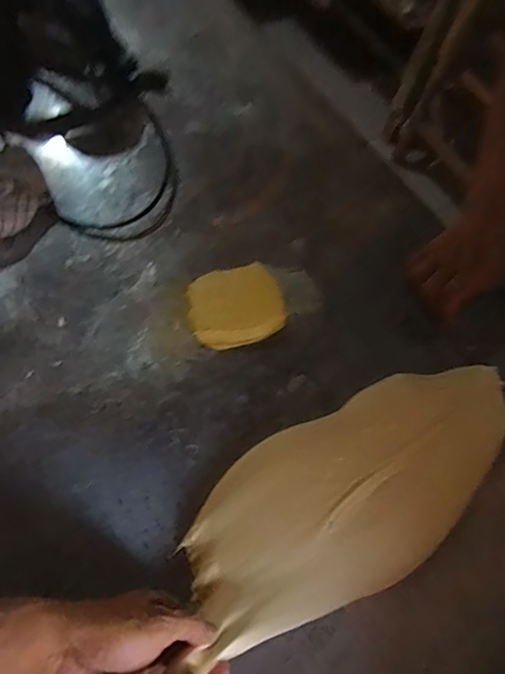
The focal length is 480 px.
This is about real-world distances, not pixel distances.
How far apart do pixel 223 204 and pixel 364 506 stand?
0.39m

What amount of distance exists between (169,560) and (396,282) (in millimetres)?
400

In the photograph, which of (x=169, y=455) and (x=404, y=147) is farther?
(x=404, y=147)

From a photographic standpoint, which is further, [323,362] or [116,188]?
[116,188]

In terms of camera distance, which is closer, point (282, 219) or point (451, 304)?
point (451, 304)

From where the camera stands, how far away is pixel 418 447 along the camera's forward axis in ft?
1.57

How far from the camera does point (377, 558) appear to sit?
0.44m

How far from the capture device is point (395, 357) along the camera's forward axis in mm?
566

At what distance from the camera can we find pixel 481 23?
141.5 centimetres

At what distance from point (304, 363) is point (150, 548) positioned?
0.24 m

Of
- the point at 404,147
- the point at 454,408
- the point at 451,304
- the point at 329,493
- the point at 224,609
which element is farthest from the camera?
the point at 404,147

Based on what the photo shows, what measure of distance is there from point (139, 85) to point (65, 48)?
0.12 metres

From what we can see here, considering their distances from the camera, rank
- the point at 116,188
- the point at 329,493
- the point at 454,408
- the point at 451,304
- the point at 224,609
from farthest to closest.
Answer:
the point at 116,188
the point at 451,304
the point at 454,408
the point at 329,493
the point at 224,609

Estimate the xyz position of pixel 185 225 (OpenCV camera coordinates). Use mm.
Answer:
(-83, -138, 594)

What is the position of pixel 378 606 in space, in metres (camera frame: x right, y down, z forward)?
(0.116, 0.249, 0.449)

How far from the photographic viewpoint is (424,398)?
1.631 feet

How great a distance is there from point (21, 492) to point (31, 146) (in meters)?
0.44

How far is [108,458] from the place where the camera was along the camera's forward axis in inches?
18.38

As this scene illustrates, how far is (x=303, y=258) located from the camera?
0.61 metres

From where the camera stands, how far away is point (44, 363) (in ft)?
1.66

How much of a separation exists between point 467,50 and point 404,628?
1.62 meters

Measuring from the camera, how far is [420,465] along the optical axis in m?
0.47

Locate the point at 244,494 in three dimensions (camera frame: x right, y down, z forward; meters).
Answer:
(-0.008, 0.148, 0.456)
